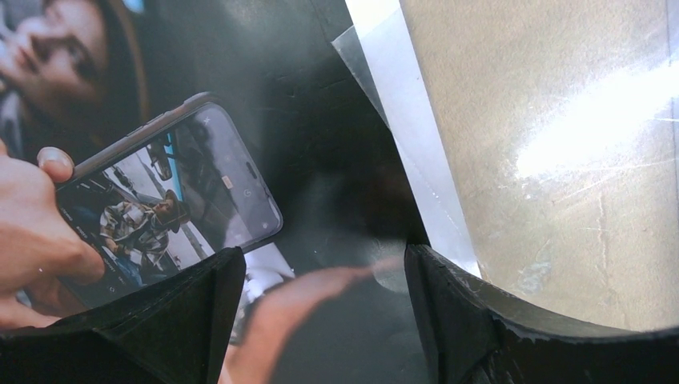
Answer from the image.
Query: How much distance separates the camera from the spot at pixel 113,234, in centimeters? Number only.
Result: 17.3
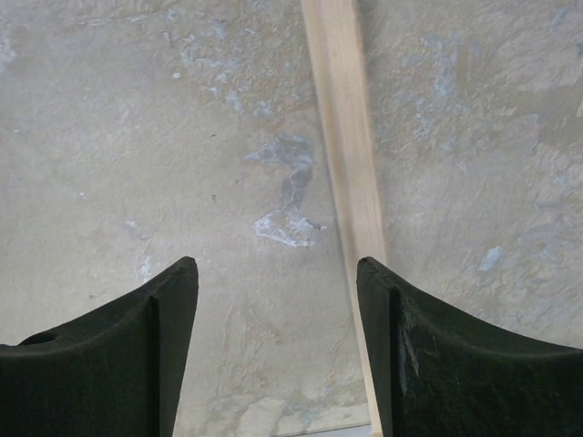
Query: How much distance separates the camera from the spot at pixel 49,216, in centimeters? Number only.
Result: 20.1
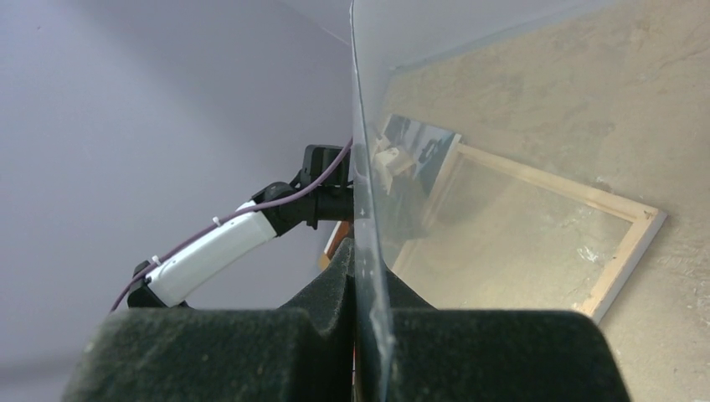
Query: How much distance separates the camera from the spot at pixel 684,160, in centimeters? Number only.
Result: 37.2
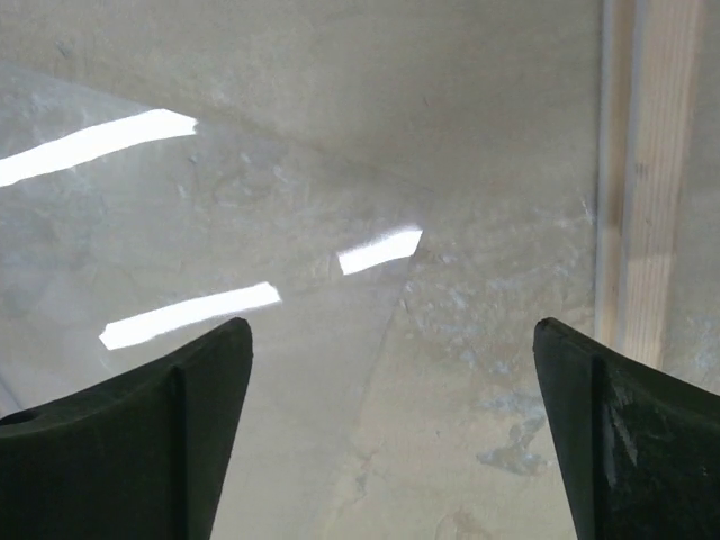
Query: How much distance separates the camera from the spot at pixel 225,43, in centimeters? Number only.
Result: 16.1
